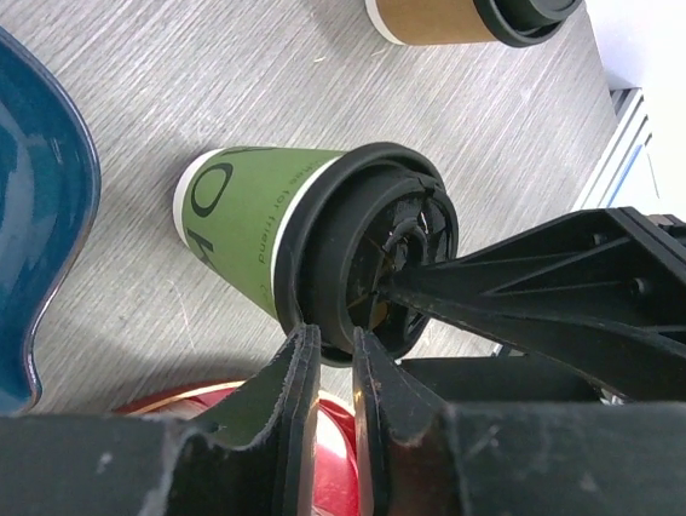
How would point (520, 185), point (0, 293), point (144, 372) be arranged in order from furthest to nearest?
point (520, 185)
point (144, 372)
point (0, 293)

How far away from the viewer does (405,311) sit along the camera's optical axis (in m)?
0.184

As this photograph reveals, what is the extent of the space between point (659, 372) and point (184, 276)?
219 millimetres

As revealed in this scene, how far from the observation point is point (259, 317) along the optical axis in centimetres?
29.1

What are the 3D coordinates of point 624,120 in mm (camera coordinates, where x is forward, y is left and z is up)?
(558, -332, 161)

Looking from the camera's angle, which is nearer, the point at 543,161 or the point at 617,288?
the point at 617,288

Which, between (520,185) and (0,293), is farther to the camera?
(520,185)

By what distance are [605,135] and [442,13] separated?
368 mm

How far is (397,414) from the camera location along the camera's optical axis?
0.252ft

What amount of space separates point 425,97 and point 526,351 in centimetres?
25.1

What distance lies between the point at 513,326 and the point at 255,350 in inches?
7.46

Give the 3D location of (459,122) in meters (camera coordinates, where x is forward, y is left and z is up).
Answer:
(0.374, -0.091, 0.105)

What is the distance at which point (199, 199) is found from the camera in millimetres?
210

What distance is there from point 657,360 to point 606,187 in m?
0.519

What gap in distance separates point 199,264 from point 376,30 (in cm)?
18.6

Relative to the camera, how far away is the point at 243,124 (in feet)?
0.862

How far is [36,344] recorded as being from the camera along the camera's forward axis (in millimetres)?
217

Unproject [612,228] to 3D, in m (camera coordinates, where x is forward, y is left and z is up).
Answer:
(0.153, -0.087, 0.010)

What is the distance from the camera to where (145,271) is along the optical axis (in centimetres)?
24.3

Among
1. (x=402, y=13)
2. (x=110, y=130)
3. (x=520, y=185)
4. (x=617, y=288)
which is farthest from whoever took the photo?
(x=520, y=185)

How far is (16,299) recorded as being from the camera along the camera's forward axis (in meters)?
0.189

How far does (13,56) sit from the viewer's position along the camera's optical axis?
0.566ft

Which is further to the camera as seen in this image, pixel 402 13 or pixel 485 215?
pixel 485 215
